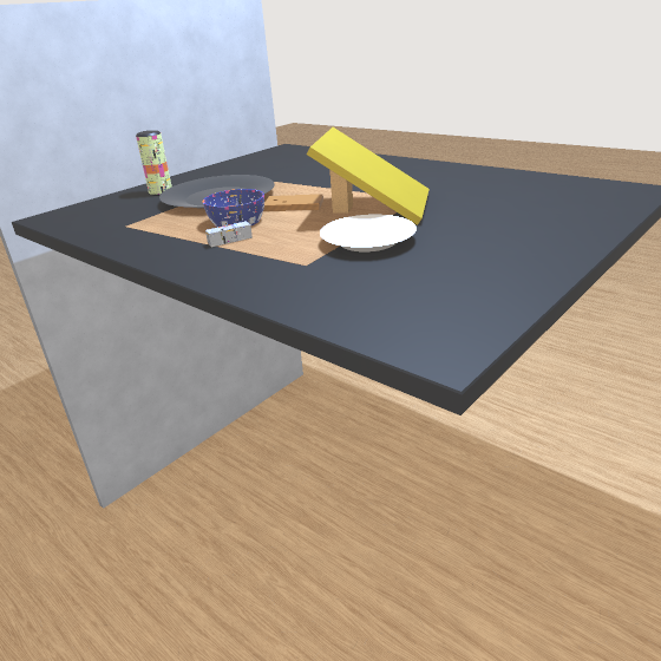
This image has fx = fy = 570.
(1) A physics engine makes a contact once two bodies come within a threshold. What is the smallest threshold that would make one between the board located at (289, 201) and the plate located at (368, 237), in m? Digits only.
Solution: 0.129
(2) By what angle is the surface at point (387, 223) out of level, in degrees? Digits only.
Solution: 26
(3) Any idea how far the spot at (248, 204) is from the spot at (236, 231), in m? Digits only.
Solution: 0.069
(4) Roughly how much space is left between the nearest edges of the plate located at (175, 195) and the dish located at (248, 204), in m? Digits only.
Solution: 0.012
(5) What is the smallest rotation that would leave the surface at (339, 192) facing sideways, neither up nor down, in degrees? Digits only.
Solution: 0
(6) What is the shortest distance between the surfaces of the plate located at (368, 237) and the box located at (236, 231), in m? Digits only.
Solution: 0.127
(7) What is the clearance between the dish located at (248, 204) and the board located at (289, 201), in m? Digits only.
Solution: 0.019
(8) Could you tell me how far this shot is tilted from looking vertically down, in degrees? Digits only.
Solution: 61
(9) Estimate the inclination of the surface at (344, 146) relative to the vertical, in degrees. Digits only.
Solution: 56
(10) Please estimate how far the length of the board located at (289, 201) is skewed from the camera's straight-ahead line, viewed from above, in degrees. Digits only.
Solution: 82
